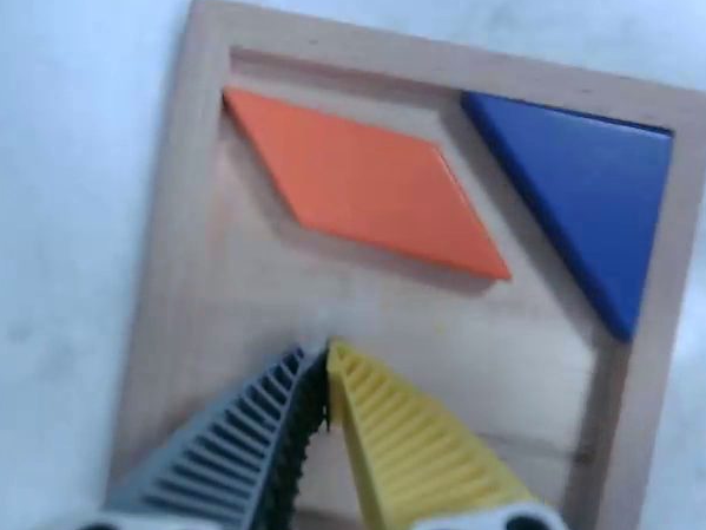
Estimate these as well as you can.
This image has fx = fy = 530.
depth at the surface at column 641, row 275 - 12 cm.
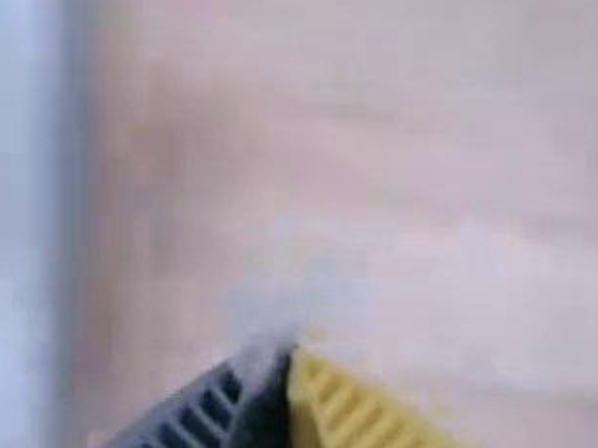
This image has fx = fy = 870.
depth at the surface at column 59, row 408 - 16 cm.
